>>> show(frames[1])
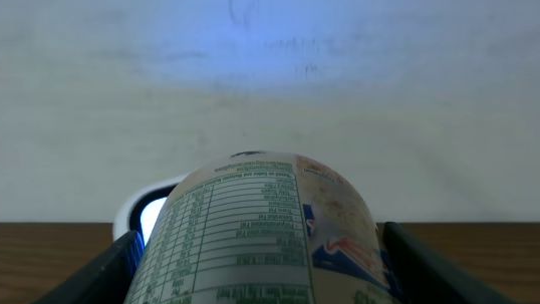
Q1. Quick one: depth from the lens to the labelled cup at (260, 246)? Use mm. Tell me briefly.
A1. Approximately 64 millimeters.

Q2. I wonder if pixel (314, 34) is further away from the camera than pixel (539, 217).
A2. No

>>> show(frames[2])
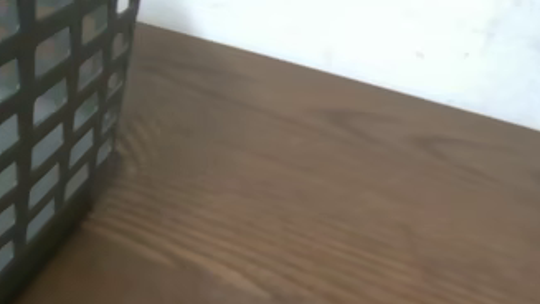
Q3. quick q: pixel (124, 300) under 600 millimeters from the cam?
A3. Yes

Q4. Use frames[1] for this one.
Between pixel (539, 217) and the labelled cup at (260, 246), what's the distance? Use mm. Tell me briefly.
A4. It's about 269 millimeters.

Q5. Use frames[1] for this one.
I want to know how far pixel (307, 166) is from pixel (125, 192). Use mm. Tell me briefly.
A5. I get 197 millimeters.

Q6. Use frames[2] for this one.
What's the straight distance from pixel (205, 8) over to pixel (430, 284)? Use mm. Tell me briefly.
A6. Just about 398 millimeters.

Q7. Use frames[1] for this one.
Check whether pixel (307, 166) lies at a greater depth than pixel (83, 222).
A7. No

